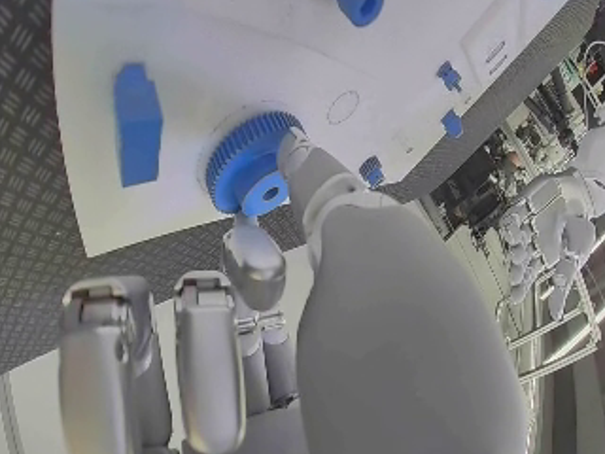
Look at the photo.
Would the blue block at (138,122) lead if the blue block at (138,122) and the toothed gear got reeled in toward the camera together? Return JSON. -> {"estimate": "yes"}
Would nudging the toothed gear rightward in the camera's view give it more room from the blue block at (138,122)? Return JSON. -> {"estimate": "yes"}
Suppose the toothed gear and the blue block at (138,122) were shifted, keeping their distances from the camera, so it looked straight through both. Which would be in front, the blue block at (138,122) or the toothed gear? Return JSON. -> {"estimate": "the blue block"}
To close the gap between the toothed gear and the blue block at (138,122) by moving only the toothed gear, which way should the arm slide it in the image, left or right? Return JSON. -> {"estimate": "left"}
